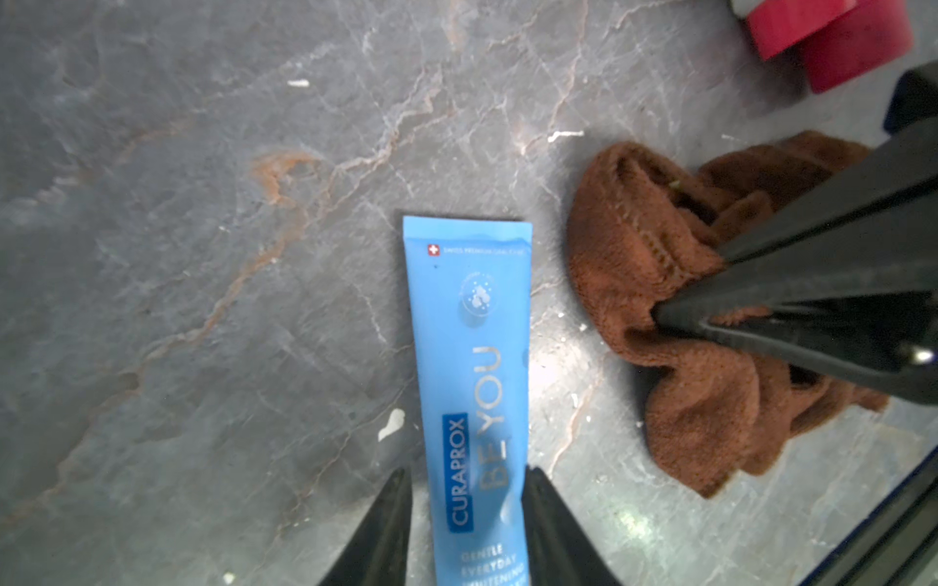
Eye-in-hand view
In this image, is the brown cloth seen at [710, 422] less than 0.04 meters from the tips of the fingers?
No.
